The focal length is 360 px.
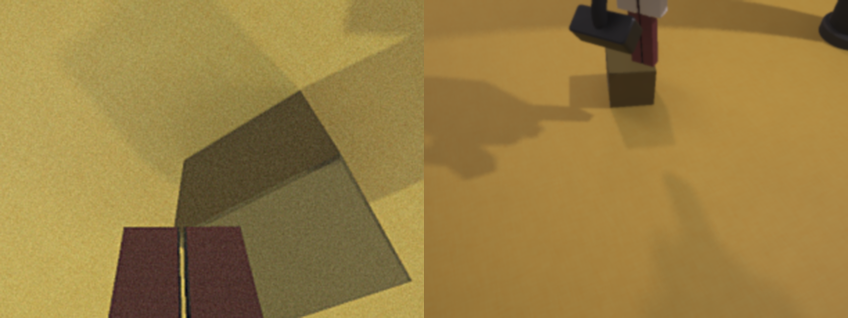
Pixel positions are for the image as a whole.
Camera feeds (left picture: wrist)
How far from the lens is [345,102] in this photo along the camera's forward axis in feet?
0.56

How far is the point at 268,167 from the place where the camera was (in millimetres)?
129

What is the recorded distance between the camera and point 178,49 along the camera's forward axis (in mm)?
158

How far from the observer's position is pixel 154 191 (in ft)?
0.63

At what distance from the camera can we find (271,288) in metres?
0.14

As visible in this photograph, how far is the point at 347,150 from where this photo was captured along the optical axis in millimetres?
180

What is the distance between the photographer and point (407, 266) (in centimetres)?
21.4

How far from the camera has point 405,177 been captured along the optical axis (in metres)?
0.19
